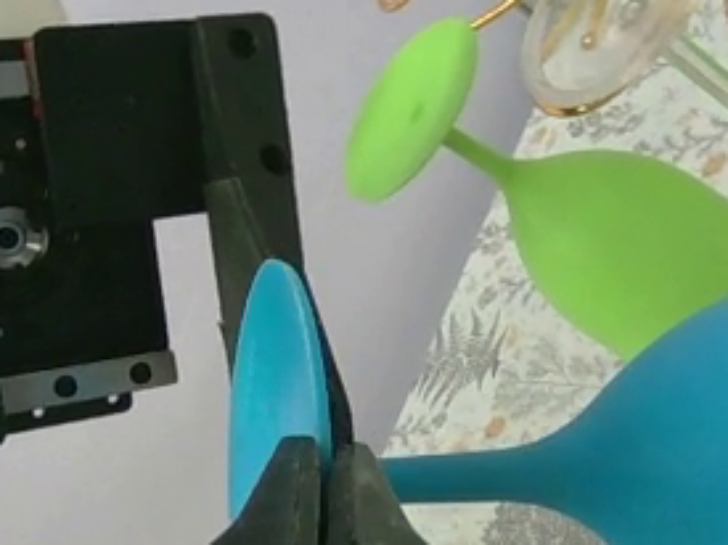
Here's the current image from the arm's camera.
quick q: point 506,350 farther from cam than point 62,384? Yes or no? Answer: yes
depth from camera for point 401,424
Reply in plain English. Answer: Depth: 97.1 cm.
Tell me the distance from the camera to point 72,281. Reply in plain English. Answer: 26.1 cm from the camera.
